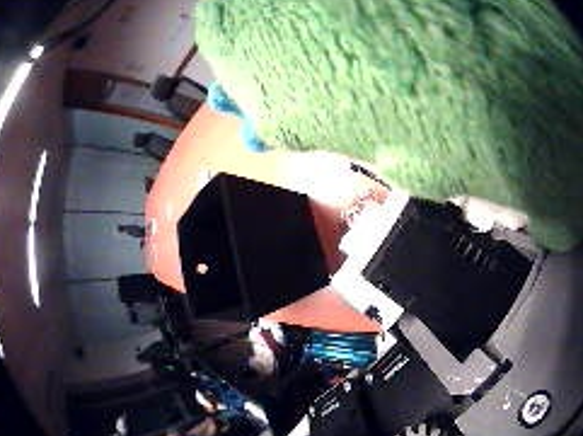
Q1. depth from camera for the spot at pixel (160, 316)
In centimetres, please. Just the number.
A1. 335.4

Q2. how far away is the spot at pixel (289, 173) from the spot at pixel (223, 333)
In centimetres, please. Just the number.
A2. 267.5

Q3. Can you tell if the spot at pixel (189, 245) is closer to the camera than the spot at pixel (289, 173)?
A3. yes

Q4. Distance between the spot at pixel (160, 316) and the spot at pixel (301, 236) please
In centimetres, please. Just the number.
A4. 476.3

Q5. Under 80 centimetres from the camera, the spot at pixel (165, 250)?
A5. no

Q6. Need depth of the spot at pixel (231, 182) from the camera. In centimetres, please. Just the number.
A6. 33.0

